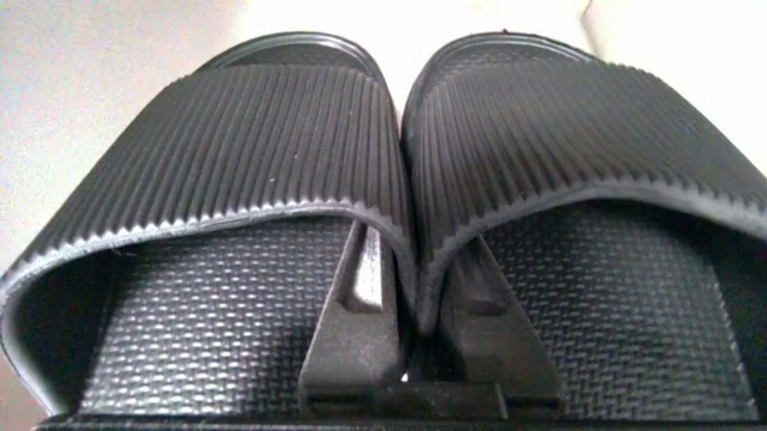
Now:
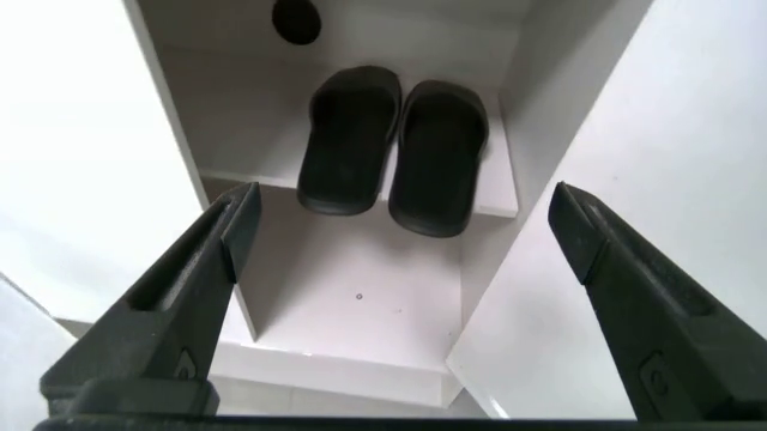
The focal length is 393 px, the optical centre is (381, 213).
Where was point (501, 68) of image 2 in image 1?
out of view
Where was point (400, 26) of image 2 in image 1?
out of view
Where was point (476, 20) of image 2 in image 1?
out of view
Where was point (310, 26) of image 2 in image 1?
out of view
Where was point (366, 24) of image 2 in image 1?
out of view
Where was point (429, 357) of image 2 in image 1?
out of view
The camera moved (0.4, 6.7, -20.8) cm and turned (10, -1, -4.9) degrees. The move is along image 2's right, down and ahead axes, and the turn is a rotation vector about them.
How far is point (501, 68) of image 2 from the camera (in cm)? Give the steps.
Match in image 1: out of view, so can't triangulate
Depth ≈ 41.7 cm
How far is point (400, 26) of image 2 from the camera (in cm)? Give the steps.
Match in image 1: out of view, so can't triangulate
Depth ≈ 40.0 cm
